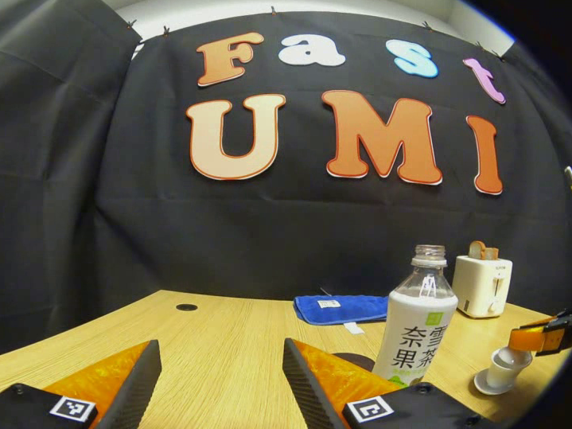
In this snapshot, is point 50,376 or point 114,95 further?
point 114,95

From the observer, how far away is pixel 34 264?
16.67 inches

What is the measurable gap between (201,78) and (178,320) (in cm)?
88.4

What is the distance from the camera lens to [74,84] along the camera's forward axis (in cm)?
52.7

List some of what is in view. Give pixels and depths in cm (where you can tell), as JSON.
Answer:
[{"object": "bottle", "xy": [416, 327], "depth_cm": 16.7}, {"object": "little white teacup", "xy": [500, 371]}, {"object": "coaster", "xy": [353, 359]}]

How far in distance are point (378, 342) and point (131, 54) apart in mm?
1465

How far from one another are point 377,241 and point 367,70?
0.695 metres

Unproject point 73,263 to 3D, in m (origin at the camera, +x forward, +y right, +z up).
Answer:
(0.574, -0.650, -0.164)

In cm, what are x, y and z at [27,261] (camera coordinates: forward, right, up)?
(40.0, -67.0, -12.5)

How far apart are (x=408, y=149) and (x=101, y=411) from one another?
3.015 ft

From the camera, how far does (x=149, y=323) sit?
44.9 centimetres

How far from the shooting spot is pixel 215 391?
10.07 inches

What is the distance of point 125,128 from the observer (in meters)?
0.730

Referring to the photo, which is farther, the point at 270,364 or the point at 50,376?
the point at 270,364

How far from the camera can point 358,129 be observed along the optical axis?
749mm

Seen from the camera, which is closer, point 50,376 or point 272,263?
point 50,376

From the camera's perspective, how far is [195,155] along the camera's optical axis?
728 mm

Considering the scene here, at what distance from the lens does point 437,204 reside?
29.73 inches
